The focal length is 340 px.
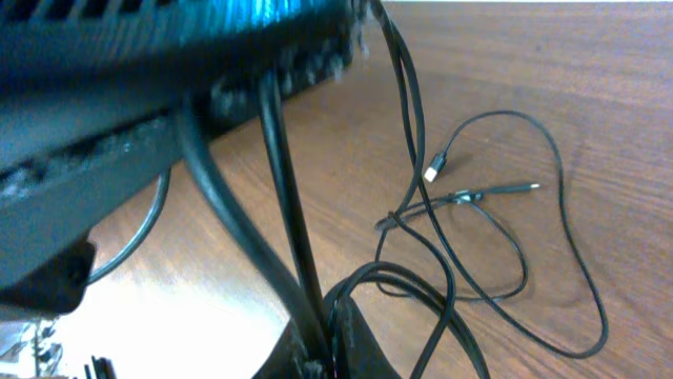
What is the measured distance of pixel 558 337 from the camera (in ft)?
0.840

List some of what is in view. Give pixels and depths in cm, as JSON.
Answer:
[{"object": "knot", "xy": [391, 220], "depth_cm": 37.8}]

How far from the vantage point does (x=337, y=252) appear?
1.275ft

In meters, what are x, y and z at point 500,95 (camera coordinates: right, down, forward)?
(0.197, -0.111, 0.403)

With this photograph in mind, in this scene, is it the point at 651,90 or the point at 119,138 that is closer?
the point at 119,138

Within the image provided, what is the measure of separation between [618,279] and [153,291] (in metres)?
0.544

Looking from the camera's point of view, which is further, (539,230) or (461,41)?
(461,41)

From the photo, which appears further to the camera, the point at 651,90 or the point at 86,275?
the point at 651,90

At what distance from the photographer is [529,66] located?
1.328 ft

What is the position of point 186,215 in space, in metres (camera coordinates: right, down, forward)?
(-0.241, 0.043, 0.559)

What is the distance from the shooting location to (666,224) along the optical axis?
0.864 feet

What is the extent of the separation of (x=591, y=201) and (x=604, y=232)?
0.030 m

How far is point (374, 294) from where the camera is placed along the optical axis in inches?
13.43

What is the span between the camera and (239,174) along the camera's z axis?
1.820 ft

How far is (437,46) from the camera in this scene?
1.642ft

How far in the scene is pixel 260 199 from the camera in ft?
1.628

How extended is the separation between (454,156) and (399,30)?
296 mm

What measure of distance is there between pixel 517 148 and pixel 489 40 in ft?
0.629
